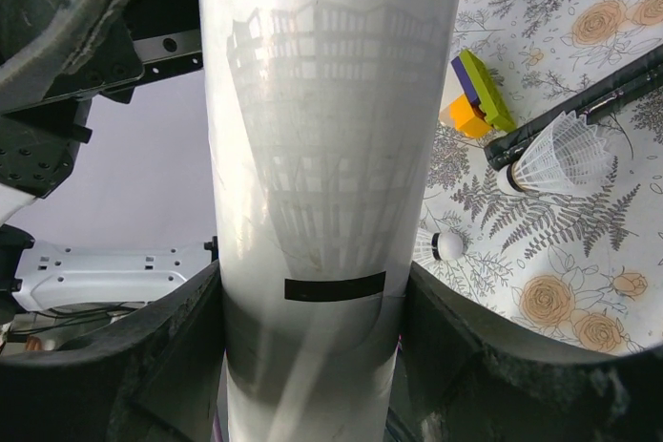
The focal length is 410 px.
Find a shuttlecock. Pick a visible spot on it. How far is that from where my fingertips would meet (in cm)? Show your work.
Where the fingertips would meet: at (313, 268), depth ~ 14.9 cm
Shuttlecock: at (563, 165), depth ~ 28.9 cm
Forward = object depth - fingertip depth = 28.9 - 14.9 = 14.0 cm
Right of the fingertips ~ 17.5 cm
Down from the fingertips ~ -5.5 cm
Straight-line distance = sqrt(forward**2 + right**2 + down**2) = sqrt(14.0**2 + 17.5**2 + (-5.5)**2) = 23.1 cm
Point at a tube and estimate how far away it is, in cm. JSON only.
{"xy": [324, 54], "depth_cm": 7.6}
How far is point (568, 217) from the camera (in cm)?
32.2
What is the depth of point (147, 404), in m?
0.075
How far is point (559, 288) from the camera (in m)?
0.313
